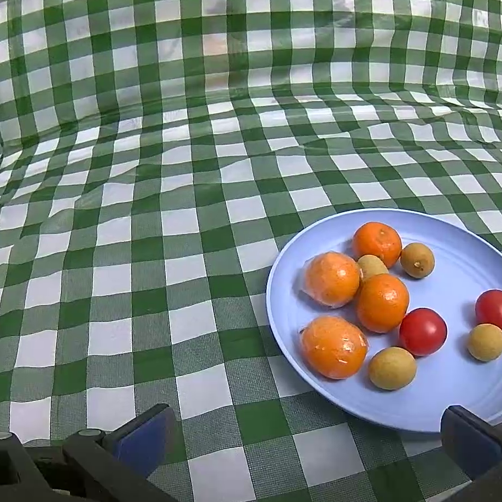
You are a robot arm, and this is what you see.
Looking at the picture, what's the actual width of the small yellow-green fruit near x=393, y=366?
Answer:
1.1 inches
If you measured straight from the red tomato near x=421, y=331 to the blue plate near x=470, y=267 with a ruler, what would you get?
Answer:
4.0 inches
